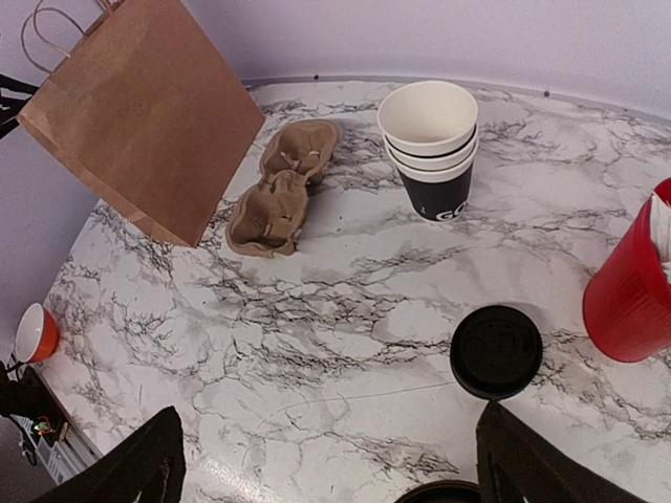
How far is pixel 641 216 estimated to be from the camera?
18.8 cm

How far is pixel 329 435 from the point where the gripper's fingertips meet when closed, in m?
0.269

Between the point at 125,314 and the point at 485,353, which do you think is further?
the point at 125,314

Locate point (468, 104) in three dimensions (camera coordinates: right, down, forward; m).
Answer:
(0.124, -0.127, 0.286)

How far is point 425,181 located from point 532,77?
0.321 meters

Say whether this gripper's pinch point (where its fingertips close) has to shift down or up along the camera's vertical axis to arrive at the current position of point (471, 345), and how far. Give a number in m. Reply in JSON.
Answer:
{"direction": "down", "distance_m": 0.035}

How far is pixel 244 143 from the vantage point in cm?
56.7

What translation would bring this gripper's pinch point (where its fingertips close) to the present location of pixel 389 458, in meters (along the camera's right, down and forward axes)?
(0.057, 0.145, 0.204)

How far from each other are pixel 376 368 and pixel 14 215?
0.769 m

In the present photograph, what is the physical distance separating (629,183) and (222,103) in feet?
1.886

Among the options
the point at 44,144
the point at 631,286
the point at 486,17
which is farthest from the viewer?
the point at 486,17

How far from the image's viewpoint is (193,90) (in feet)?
1.493

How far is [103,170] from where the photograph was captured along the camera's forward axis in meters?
0.373

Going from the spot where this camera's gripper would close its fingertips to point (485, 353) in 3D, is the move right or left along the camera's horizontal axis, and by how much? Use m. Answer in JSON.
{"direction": "right", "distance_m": 0.139}

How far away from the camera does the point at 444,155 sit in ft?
0.927

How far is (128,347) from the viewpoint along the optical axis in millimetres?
467

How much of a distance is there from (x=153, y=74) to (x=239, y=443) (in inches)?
18.03

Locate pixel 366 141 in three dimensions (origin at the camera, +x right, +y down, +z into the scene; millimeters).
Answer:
(55, -150, 494)

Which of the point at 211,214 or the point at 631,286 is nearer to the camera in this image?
the point at 631,286

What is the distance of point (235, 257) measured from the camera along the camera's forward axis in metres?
0.474

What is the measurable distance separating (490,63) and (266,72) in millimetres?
443

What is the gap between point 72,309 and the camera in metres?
0.559

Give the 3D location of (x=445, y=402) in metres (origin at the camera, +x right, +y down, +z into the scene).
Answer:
(0.110, 0.144, 0.306)

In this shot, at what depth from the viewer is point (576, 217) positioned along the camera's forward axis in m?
0.340

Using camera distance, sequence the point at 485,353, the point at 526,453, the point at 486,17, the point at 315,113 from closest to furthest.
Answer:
the point at 526,453 < the point at 485,353 < the point at 486,17 < the point at 315,113

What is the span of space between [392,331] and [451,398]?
0.091 m

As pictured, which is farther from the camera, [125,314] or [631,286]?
[125,314]
